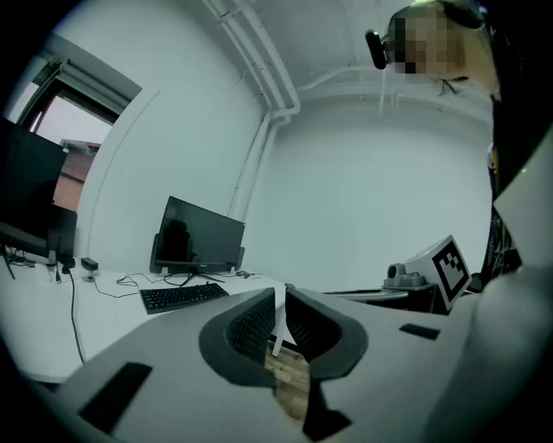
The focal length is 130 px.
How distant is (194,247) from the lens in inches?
28.24

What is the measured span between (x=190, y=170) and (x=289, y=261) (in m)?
1.18

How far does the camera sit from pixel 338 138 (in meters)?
1.30

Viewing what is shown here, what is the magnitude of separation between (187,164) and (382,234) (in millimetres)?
1699

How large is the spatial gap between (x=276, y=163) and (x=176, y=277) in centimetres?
151.2

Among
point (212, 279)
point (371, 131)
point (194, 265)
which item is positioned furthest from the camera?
point (371, 131)

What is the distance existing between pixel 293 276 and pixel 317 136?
5.368ft

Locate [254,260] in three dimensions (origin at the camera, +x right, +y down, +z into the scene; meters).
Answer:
(-0.271, 0.413, 1.411)

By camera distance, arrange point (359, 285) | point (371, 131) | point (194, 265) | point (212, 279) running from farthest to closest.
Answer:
point (371, 131) → point (359, 285) → point (212, 279) → point (194, 265)

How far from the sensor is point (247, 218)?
1.40 metres

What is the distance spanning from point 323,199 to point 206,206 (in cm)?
107.7

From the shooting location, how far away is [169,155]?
671 millimetres

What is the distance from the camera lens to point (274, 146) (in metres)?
1.59

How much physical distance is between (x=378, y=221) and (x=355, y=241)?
28.8 cm

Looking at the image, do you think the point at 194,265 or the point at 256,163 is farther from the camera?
the point at 256,163

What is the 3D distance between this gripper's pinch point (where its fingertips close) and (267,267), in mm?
1312

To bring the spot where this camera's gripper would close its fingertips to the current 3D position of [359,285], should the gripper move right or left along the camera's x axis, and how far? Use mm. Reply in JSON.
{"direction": "right", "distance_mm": 716}

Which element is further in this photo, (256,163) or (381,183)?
(256,163)

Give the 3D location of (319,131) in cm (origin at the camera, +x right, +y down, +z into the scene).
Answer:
(50.7, -115.4, 141.0)

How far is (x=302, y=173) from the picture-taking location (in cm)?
137.7

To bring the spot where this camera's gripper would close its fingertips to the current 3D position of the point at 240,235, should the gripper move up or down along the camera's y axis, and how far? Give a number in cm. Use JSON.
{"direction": "down", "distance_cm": 5.3}

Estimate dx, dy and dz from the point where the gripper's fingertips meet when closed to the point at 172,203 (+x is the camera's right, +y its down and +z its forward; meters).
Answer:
(-0.570, -0.155, 0.467)

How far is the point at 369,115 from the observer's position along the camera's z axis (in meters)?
1.19

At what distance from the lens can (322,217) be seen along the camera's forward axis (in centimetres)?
122.6

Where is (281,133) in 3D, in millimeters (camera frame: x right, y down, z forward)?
(33, -1241, 1613)

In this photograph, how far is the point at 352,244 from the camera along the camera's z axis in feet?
3.57
